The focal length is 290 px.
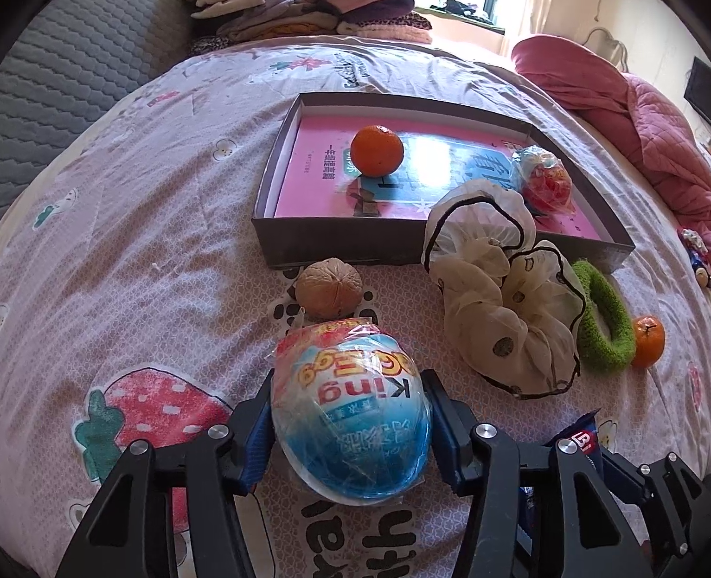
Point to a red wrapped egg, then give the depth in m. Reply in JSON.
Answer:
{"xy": [545, 182], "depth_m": 0.178}

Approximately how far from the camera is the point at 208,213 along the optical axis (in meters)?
0.185

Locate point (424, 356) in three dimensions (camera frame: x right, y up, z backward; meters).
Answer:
(0.033, -0.032, -0.132)

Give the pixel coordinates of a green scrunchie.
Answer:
[603,326]

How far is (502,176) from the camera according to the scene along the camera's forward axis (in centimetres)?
23.6

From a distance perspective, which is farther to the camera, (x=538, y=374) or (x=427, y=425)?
(x=538, y=374)

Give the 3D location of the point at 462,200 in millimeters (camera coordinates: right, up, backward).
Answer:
(43, 36, -107)

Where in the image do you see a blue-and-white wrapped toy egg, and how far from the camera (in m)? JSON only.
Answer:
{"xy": [351, 414], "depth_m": 0.068}

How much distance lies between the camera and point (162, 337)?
0.127m

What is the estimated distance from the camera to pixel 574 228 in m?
0.201

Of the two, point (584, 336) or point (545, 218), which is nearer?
point (584, 336)

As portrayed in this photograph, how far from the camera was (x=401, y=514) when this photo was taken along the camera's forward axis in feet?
0.306

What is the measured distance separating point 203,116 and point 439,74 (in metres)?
0.441

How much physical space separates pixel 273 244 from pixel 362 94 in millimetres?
237

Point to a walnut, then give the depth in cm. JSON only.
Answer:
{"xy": [329, 287], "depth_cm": 12.7}

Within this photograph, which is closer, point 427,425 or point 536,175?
point 427,425

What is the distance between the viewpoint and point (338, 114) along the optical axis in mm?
283

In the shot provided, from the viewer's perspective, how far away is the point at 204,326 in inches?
5.31

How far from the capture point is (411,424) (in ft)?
0.231

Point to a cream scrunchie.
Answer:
(504, 299)

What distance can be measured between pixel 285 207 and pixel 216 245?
2.11 inches

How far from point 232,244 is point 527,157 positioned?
237 mm

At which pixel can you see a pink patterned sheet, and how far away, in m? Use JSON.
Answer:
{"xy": [127, 242], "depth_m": 0.167}
